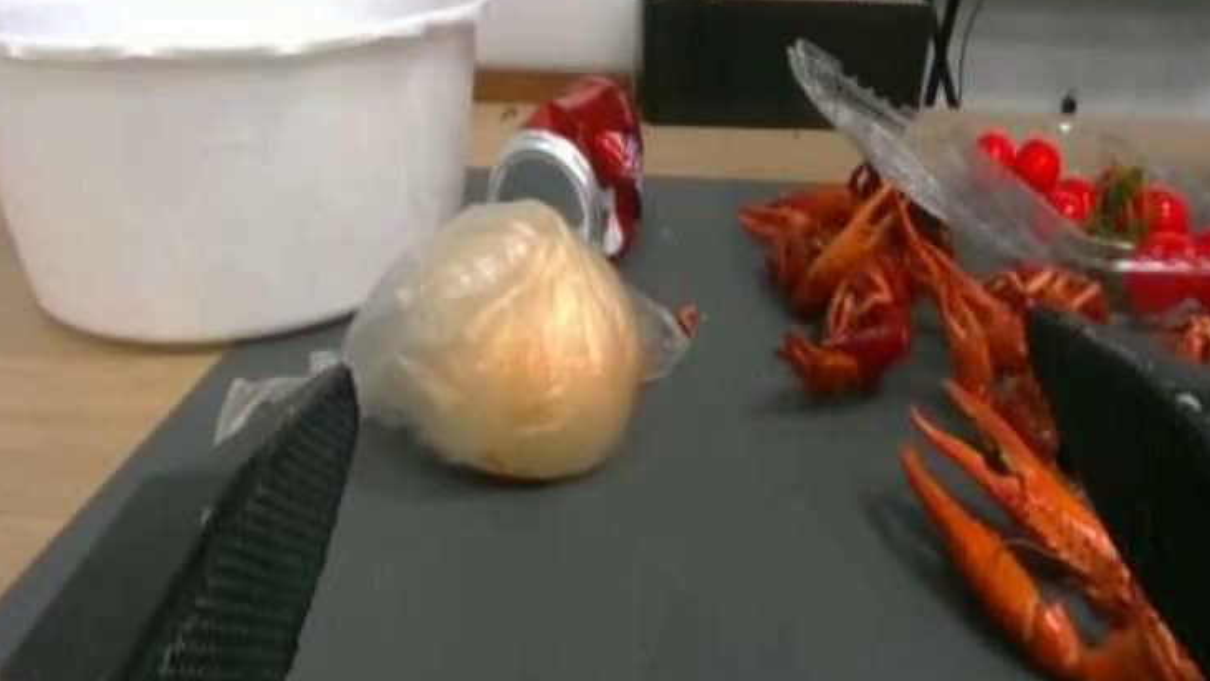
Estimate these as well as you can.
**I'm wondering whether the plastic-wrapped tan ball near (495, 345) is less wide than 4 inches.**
yes

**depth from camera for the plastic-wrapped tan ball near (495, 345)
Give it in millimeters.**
221 millimeters

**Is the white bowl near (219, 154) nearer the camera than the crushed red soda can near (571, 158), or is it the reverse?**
the white bowl

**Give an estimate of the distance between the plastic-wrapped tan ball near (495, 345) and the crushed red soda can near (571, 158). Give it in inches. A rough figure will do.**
5 inches

